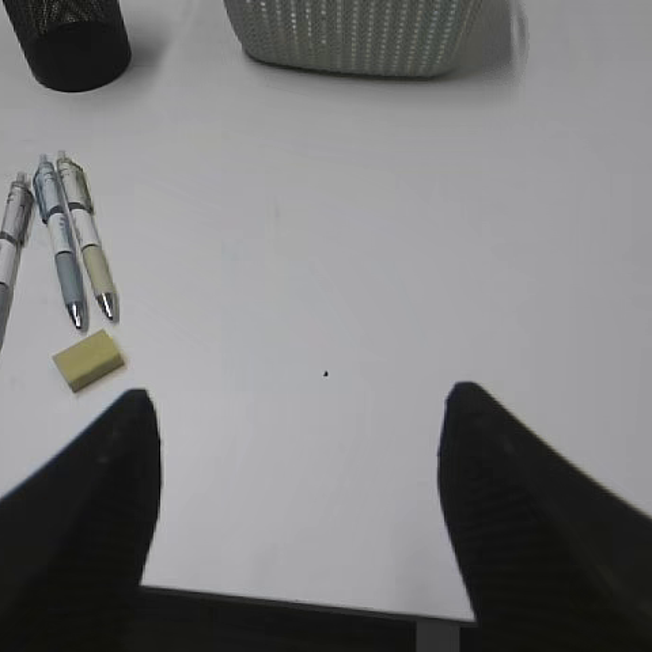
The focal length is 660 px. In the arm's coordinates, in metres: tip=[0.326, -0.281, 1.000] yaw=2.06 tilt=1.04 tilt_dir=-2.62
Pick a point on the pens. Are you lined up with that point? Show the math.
Pens: at (61, 247)
Where the gripper would land, going straight down: (329, 635)
Gap right in the picture ≈ -0.148 m
Gap up in the picture ≈ 0.205 m
Picture right, in the arm's axes = (cos(yaw), sin(yaw)) = (cos(2.06), sin(2.06)) = (-0.470, 0.883)
Picture up, in the arm's axes = (-sin(yaw), cos(yaw)) = (-0.883, -0.470)
Move = gap right × picture right + gap up × picture up = -0.148 × (-0.470, 0.883) + 0.205 × (-0.883, -0.470) = (-0.111, -0.227) m
Target = tip + move = (0.326, -0.281) + (-0.111, -0.227) = (0.215, -0.508) m
Length of the move = √((-0.111)² + (-0.227)²) = 0.253 m
Lined up (within 0.02 m)? 0.253 ≥ 0.02, so no
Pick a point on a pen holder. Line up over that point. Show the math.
Pen holder: at (71, 41)
Where the gripper would land, going straight down: (329, 635)
Gap right in the picture ≈ -0.157 m
Gap up in the picture ≈ 0.353 m
Picture right, in the arm's axes = (cos(yaw), sin(yaw)) = (cos(2.06), sin(2.06)) = (-0.470, 0.883)
Picture up, in the arm's axes = (-sin(yaw), cos(yaw)) = (-0.883, -0.470)
Move = gap right × picture right + gap up × picture up = -0.157 × (-0.470, 0.883) + 0.353 × (-0.883, -0.470) = (-0.238, -0.305) m
Target = tip + move = (0.326, -0.281) + (-0.238, -0.305) = (0.088, -0.586) m
Length of the move = √((-0.238)² + (-0.305)²) = 0.387 m
Lined up already (within 0.02 m)? 0.387 ≥ 0.02, so no
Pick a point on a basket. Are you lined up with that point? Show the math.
Basket: at (349, 33)
Where the gripper would land, going straight down: (329, 635)
Gap right in the picture ≈ 0.028 m
Gap up in the picture ≈ 0.355 m
Picture right, in the arm's axes = (cos(yaw), sin(yaw)) = (cos(2.06), sin(2.06)) = (-0.470, 0.883)
Picture up, in the arm's axes = (-sin(yaw), cos(yaw)) = (-0.883, -0.470)
Move = gap right × picture right + gap up × picture up = 0.028 × (-0.470, 0.883) + 0.355 × (-0.883, -0.470) = (-0.327, -0.142) m
Target = tip + move = (0.326, -0.281) + (-0.327, -0.142) = (-0.001, -0.423) m
Length of the move = √((-0.327)² + (-0.142)²) = 0.357 m
Lined up (within 0.02 m)? 0.357 ≥ 0.02, so no
